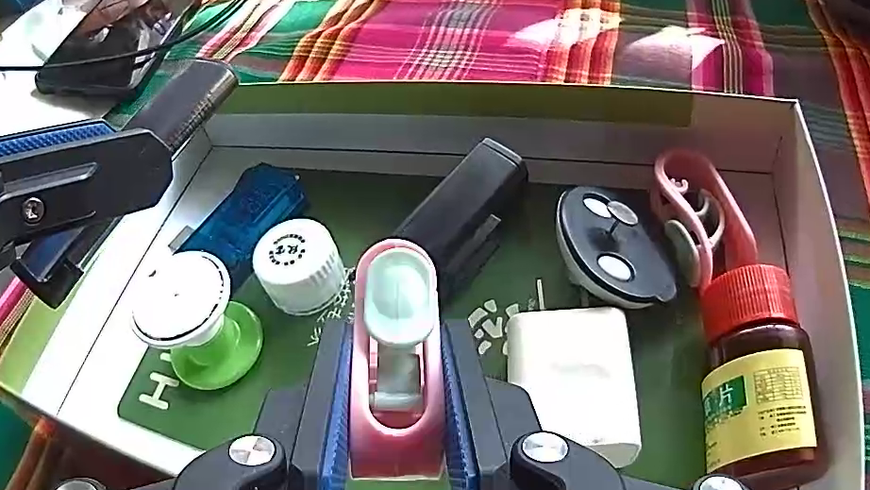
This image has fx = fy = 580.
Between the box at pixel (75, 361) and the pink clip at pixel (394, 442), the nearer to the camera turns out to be the pink clip.
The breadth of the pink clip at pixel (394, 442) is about 1.8 cm.
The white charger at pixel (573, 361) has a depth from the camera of 13.6 cm.
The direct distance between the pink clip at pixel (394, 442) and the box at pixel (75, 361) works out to 14.6 cm.
